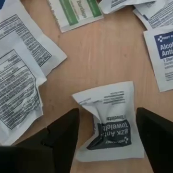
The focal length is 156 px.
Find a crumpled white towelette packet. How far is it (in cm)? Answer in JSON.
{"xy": [108, 119], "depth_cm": 11.2}
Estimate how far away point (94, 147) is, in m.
0.113
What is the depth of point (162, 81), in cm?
12.3
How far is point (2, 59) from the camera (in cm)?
9.9
